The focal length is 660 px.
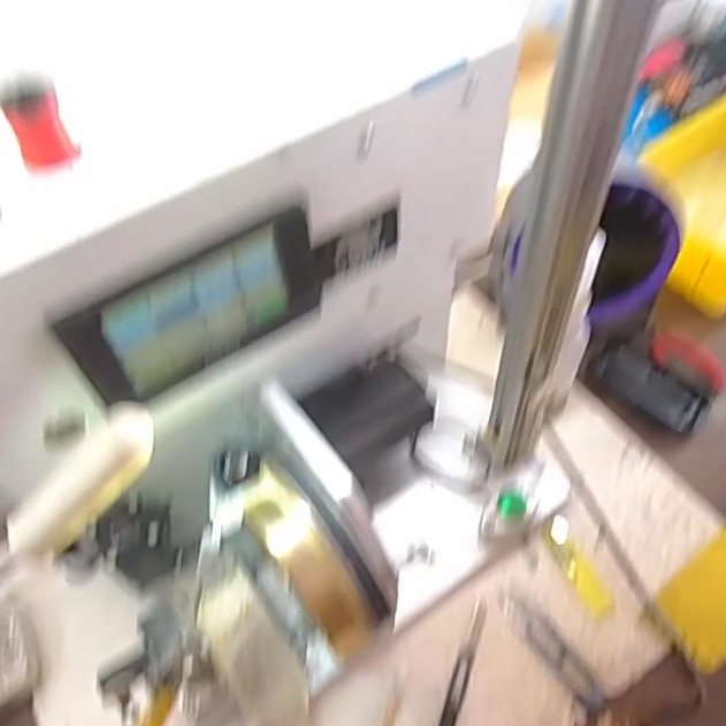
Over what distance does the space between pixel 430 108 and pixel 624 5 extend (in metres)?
0.115

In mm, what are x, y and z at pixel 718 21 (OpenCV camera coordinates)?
(482, -458, 935)

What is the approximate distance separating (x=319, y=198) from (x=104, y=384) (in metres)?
0.148

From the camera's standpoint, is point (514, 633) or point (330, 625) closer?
point (330, 625)

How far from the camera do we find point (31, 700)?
1.604 feet

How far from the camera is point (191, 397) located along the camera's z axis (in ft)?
1.306

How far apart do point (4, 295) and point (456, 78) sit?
0.248 metres

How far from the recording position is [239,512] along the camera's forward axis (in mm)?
389

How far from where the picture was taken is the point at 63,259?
0.290 m

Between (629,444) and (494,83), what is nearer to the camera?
(494,83)

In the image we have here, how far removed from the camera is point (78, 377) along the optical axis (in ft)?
1.108

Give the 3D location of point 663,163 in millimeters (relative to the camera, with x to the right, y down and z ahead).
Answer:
(361, -236, 816)

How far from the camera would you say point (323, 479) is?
363 millimetres

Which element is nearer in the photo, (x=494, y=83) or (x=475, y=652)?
(x=494, y=83)

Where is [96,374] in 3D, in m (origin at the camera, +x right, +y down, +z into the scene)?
(-0.135, 0.007, 0.339)

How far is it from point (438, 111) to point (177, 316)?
0.180m

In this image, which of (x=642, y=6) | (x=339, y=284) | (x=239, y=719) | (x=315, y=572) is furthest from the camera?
(x=239, y=719)

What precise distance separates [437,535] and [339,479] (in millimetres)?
210

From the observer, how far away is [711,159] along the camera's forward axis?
0.806 m

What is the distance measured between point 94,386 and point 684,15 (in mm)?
952

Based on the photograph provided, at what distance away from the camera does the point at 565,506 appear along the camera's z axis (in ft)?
1.816

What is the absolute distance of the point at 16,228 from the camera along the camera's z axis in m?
0.308

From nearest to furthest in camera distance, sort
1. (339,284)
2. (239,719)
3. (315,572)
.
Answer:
(315,572) → (339,284) → (239,719)
